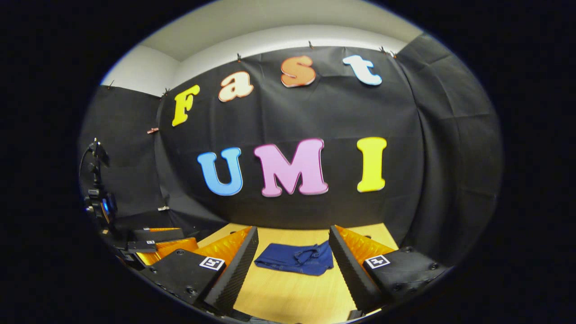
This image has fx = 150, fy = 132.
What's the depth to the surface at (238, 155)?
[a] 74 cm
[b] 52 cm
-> a
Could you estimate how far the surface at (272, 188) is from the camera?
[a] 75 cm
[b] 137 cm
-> a
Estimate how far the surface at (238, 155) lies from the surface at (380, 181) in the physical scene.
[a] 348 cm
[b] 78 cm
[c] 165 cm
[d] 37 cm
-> b
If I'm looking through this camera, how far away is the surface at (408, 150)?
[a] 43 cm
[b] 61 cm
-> b
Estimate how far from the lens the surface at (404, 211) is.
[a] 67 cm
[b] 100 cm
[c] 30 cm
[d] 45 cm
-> a
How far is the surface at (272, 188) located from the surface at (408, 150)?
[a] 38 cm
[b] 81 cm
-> b
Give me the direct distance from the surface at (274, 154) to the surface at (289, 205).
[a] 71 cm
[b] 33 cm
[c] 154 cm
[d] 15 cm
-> b
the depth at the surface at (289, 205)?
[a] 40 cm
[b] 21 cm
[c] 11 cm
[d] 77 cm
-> d
